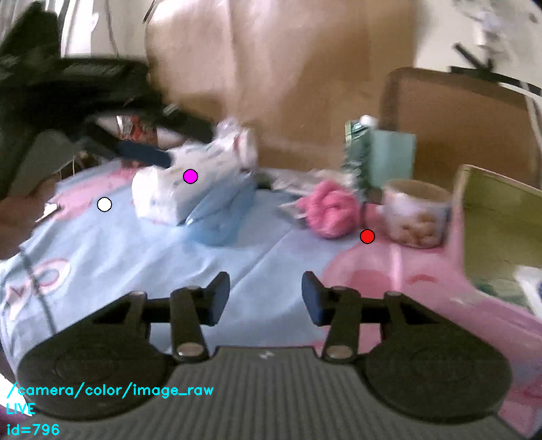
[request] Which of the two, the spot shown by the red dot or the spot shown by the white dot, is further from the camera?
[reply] Of the spot shown by the red dot and the spot shown by the white dot, the camera is farther from the spot shown by the white dot.
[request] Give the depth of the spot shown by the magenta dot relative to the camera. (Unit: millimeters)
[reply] The spot shown by the magenta dot has a depth from the camera of 304 millimetres.
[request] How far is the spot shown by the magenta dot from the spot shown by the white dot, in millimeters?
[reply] The vector from the spot shown by the magenta dot to the spot shown by the white dot has a length of 207 millimetres.
